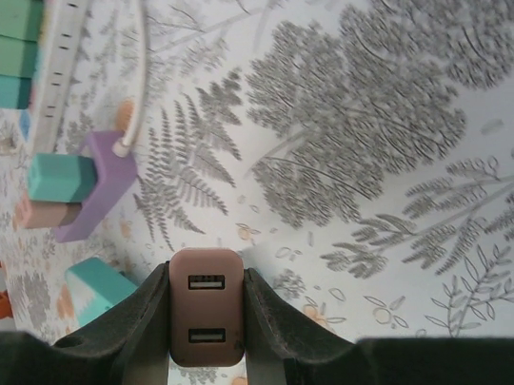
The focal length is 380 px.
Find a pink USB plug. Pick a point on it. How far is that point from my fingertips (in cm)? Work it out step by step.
Where the fingertips would meet: pixel (208, 274), depth ~ 14.9 cm
Pink USB plug: pixel (206, 276), depth ~ 12.8 cm
Forward = object depth - fingertip depth = 12.8 - 14.9 = -2.1 cm
Right of the fingertips ~ -0.1 cm
Down from the fingertips ~ -0.2 cm
Straight-line distance = sqrt(forward**2 + right**2 + down**2) = sqrt((-2.1)**2 + (-0.1)**2 + (-0.2)**2) = 2.1 cm
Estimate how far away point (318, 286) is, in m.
0.201
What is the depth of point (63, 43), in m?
0.359
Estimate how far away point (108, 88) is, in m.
0.340
